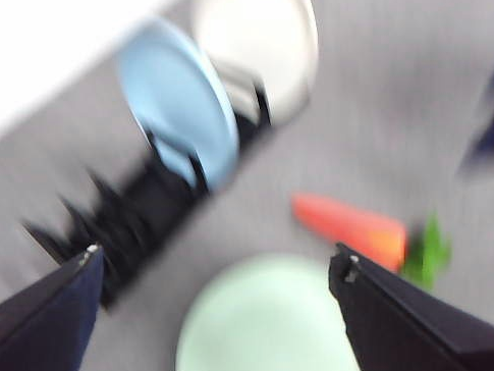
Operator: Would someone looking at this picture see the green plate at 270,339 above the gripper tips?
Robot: No.
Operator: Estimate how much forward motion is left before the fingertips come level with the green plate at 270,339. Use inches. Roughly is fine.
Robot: Approx. 11 inches.
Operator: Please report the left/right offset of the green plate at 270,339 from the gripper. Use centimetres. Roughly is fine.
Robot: 5 centimetres to the right.
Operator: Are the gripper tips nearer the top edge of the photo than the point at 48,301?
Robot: Yes.
